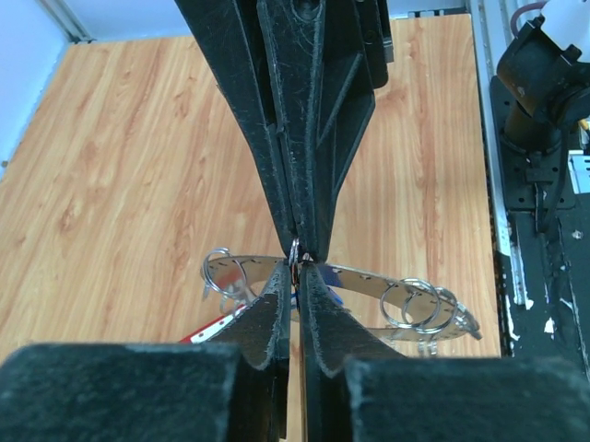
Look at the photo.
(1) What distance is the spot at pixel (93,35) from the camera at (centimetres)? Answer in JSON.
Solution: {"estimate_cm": 79.2}
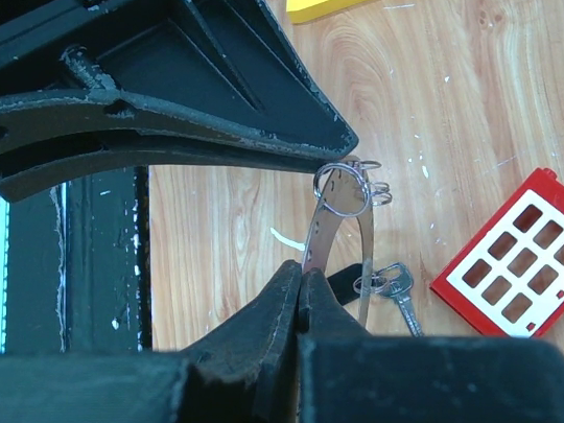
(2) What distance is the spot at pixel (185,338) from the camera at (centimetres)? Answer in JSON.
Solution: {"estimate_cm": 32.8}
